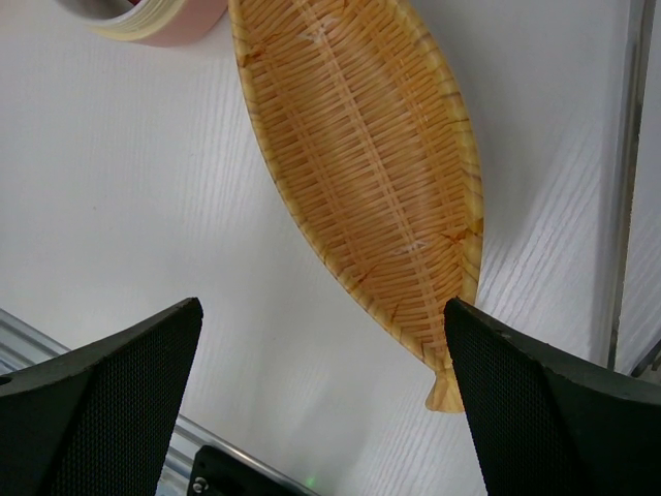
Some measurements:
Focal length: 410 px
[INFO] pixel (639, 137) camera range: 190 mm
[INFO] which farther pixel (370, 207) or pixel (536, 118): pixel (370, 207)
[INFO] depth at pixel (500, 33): 198 mm
